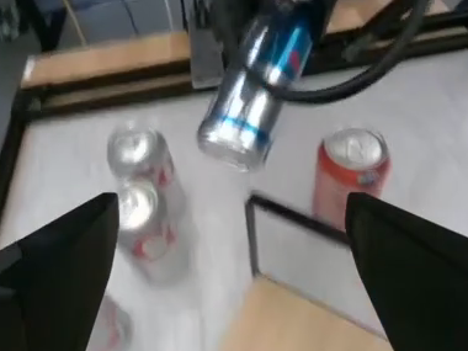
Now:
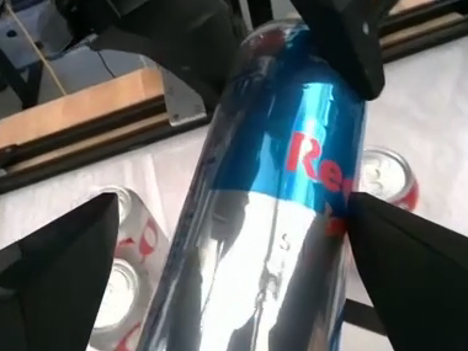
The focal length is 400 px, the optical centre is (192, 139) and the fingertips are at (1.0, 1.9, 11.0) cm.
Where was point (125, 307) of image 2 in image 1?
[144, 216]
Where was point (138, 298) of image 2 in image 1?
[156, 214]
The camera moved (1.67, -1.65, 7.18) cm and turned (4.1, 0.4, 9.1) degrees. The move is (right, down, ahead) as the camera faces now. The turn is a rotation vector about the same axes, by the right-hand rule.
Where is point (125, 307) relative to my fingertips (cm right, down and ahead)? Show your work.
Match in image 1: (144, 216)
Lens distortion: small
With the camera's turn undone = (144, 216) rotated by (-4.1, -0.4, -9.1) degrees = (156, 253)
Parallax in y = 253 - 307 = -54 px
Pixels from centre = 253 - 139 = 114 px
Depth = (focal length × move down - pixels from centre × move ahead) / parallax = (400 × (-1.65) - 114 × 7.18) / (-54) = (-660 - 818.52) / (-54) = -1478.52 / (-54) = 27.4 cm
Right of the camera = (x - centre x) × depth / focal length = (125 - 192) × 27.4 / 400 = -4.6 cm
Down from the camera = (y - centre y) × depth / focal length = (307 - 139) × 27.4 / 400 = 11.5 cm
Offset = (right, down, depth) - fingertips = (-4.6, 11.5, 27.4) - (1.0, 1.9, 11.0) = (-5.6, 9.6, 16.4) cm
Between the fingers? no
